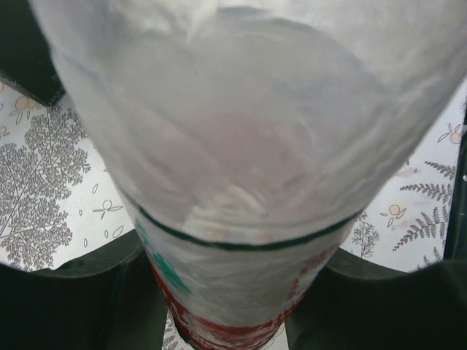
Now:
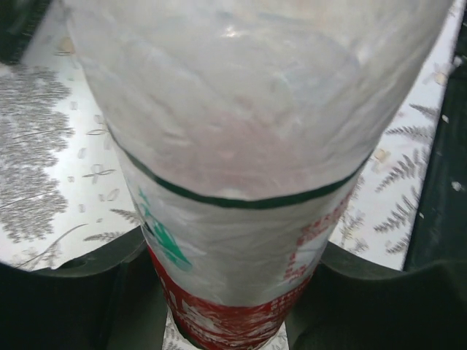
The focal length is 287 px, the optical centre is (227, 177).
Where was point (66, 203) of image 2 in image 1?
[70, 237]
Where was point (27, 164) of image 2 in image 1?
[43, 195]
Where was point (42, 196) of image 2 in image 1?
[50, 227]
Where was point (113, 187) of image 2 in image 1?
[119, 223]
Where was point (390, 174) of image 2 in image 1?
[408, 233]
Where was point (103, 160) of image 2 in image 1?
[114, 196]
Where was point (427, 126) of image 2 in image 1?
[446, 184]
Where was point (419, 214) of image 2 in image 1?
hidden
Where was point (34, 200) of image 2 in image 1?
[42, 230]
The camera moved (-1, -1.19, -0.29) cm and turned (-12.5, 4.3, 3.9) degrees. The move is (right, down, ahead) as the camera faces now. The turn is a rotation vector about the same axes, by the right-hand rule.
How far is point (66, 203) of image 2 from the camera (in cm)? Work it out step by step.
In image 1: (70, 237)
Lens distortion: small
With the camera's turn undone = (70, 237) rotated by (12.5, -4.3, -3.9) degrees = (48, 186)
Parallax in x = 48 - 66 = -18 px
Pixels from centre = 48 - 227 = -179 px
Depth = (focal length * move right - pixels from centre * move ahead) / parallax = (287 * (-1) - (-179) * (-0.29)) / (-18) = (-287 - 51.91) / (-18) = -338.91 / (-18) = 18.8 cm
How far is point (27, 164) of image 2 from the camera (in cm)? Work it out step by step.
In image 1: (43, 195)
Lens distortion: small
With the camera's turn undone = (43, 195) rotated by (12.5, -4.3, -3.9) degrees = (9, 145)
Parallax in y = 145 - 164 = -19 px
Pixels from centre = 145 - 177 = -32 px
Depth = (focal length * move down - pixels from centre * move ahead) / parallax = (287 * (-1.19) - (-32) * (-0.29)) / (-19) = (-341.53 - 9.28) / (-19) = -350.81 / (-19) = 18.5 cm
